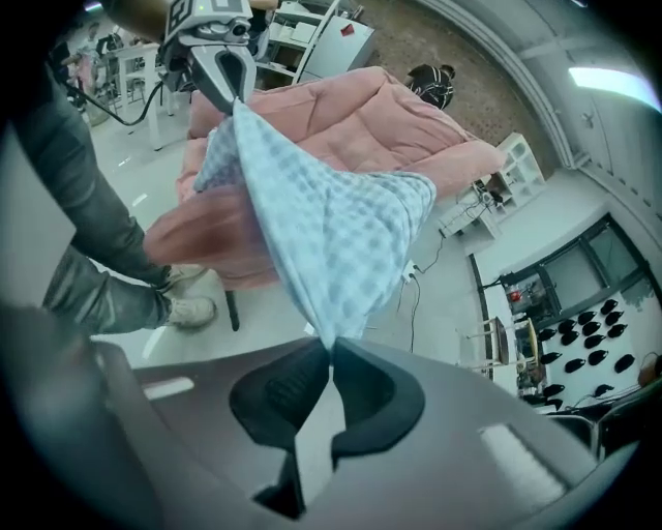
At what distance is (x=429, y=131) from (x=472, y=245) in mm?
2911

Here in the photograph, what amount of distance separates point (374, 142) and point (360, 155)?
78 mm

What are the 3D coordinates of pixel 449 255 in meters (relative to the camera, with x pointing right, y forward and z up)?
(1.577, 1.870, 0.057)

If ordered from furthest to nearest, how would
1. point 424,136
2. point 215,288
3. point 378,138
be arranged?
point 215,288, point 378,138, point 424,136

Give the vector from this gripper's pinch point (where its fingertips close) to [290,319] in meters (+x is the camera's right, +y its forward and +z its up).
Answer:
(-0.196, 0.559, -0.219)

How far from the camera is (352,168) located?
1.530ft

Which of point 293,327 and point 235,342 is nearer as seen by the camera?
point 235,342

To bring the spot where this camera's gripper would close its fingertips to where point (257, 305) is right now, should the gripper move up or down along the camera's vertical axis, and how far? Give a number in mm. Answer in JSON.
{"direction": "down", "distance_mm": 151}

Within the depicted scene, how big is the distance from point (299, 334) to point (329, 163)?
0.704 meters

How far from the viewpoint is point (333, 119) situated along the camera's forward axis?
47.7cm

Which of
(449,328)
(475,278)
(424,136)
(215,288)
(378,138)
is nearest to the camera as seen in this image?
(424,136)

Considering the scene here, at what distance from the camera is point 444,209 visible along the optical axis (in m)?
2.047

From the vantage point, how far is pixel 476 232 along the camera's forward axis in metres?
2.215

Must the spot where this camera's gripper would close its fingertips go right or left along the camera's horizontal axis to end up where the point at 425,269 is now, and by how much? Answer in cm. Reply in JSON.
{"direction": "right", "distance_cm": 87.8}

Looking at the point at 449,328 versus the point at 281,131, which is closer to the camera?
the point at 281,131

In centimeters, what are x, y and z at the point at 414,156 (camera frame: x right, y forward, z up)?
(23.2, 37.9, 29.9)

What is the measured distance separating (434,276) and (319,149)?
151.8 cm

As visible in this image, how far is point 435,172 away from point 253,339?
787 mm

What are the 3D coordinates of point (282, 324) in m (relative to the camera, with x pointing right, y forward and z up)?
(-0.229, 0.640, -0.288)

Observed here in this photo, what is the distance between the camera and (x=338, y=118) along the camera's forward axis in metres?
0.477

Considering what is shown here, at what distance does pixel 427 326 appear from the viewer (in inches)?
41.61

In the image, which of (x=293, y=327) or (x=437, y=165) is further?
(x=293, y=327)

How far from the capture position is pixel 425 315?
1.101 meters

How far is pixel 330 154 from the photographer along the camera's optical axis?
0.500 meters

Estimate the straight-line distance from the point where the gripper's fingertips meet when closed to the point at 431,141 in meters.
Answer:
0.551

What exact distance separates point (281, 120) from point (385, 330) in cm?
114.3

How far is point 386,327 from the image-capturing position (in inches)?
35.30
